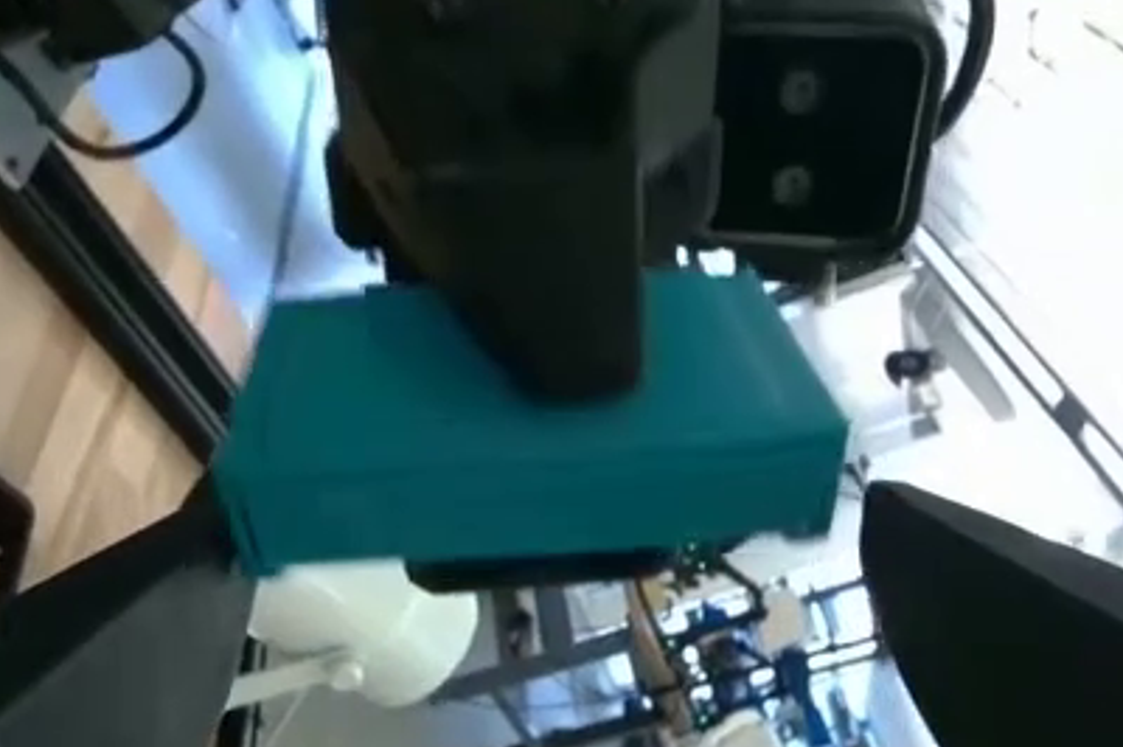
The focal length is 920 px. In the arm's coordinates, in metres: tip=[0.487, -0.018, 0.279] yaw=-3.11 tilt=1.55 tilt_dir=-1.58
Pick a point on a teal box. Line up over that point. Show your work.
Teal box: at (391, 459)
Spot straight below the gripper: left of the picture
Error right in the picture ≈ -0.023 m (as if seen from straight overhead; perspective puts the point's pixel right of the landing spot)
Error up in the picture ≈ -0.011 m
Picture right, in the arm's axes = (cos(yaw), sin(yaw)) = (cos(-3.11), sin(-3.11)) = (-1.000, -0.032)
Picture up, in the arm's axes = (-sin(yaw), cos(yaw)) = (0.032, -1.000)
Move = error right × picture right + error up × picture up = -0.023 × (-1.000, -0.032) + (-0.011) × (0.032, -1.000) = (0.023, 0.012) m
Goal = tip + move = (0.487, -0.018) + (0.023, 0.012) = (0.510, -0.006) m
Distance to move = √(0.023² + 0.012²) = 0.026 m
Lined up already (within 0.02 m)? 0.026 ≥ 0.02, so no
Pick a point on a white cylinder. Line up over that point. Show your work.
White cylinder: at (346, 607)
Spot straight below the gripper: left of the picture
Error right in the picture ≈ 0.173 m
Error up in the picture ≈ 0.282 m
Picture right, in the arm's axes = (cos(yaw), sin(yaw)) = (cos(-3.11), sin(-3.11)) = (-1.000, -0.032)
Picture up, in the arm's axes = (-sin(yaw), cos(yaw)) = (0.032, -1.000)
Move = error right × picture right + error up × picture up = 0.173 × (-1.000, -0.032) + 0.282 × (0.032, -1.000) = (-0.164, -0.288) m
Goal = tip + move = (0.487, -0.018) + (-0.164, -0.288) = (0.323, -0.306) m
Distance to move = √((-0.164)² + (-0.288)²) = 0.331 m
Lined up already (within 0.02 m)? 0.331 ≥ 0.02, so no
